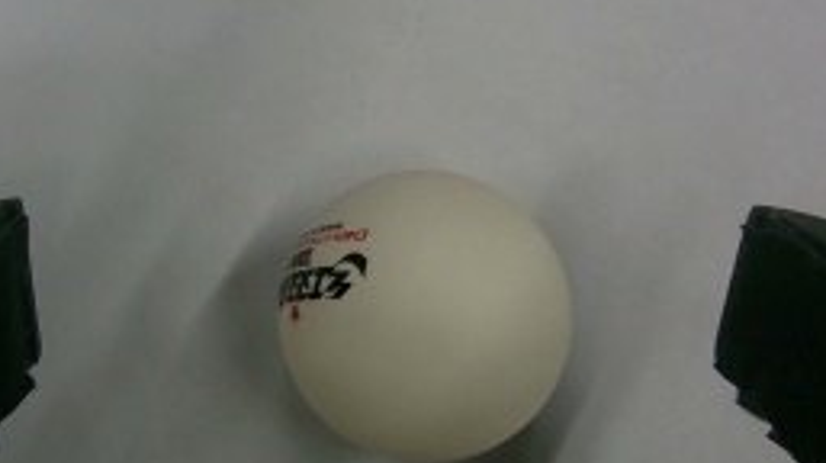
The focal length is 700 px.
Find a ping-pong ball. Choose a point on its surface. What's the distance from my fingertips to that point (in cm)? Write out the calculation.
Where the fingertips would meet: pixel (371, 249), depth ≈ 11.4 cm
Ping-pong ball: pixel (422, 290), depth ≈ 8.3 cm
Ahead = object depth - fingertip depth = 8.3 - 11.4 = -3.1 cm
Right of the fingertips ≈ 0.4 cm
Down from the fingertips ≈ 0.3 cm
Distance = sqrt(ahead^2 + right^2 + down^2) = sqrt((-3.1)^2 + 0.4^2 + 0.3^2) = 3.1 cm
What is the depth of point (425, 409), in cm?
8.6
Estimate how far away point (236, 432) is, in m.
0.114
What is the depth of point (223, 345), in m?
0.117
